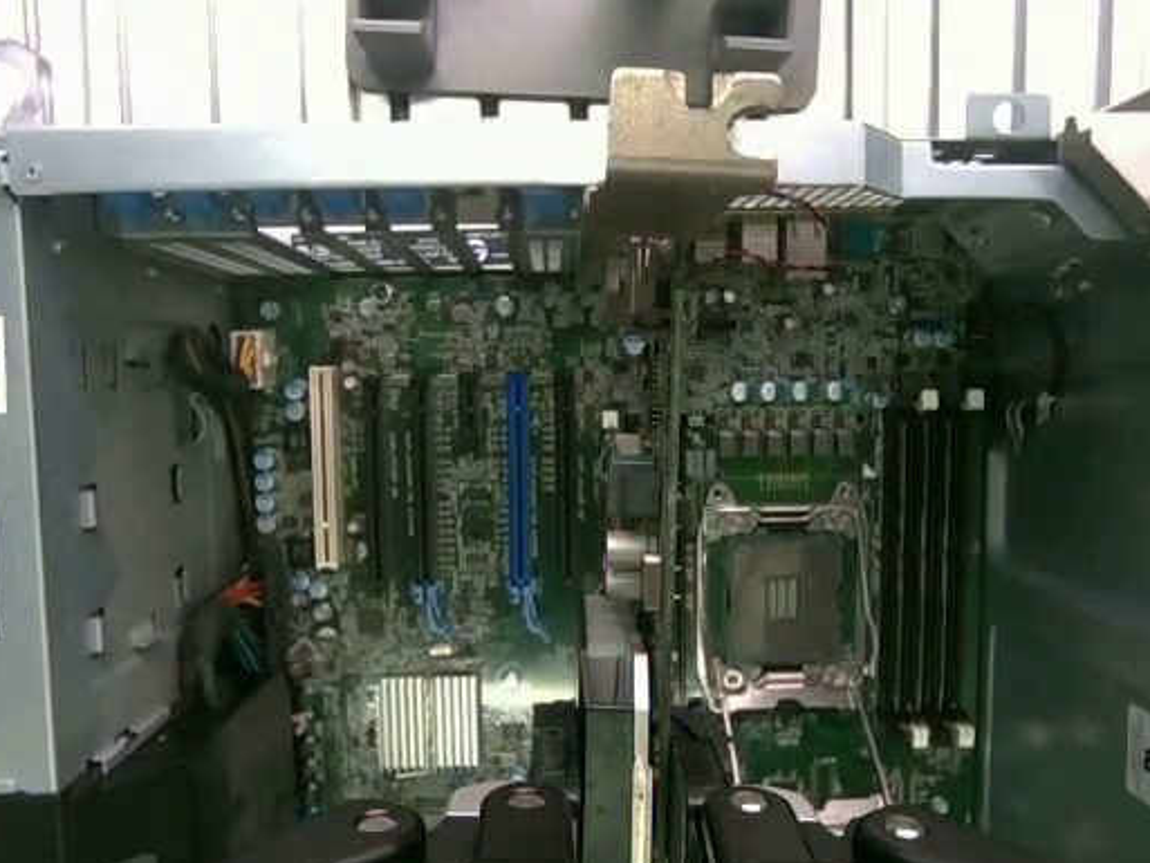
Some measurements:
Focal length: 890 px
How wide is the CPU socket where the fingers would close on it? around 77 mm
So how far away from us is the CPU socket in this picture? around 390 mm
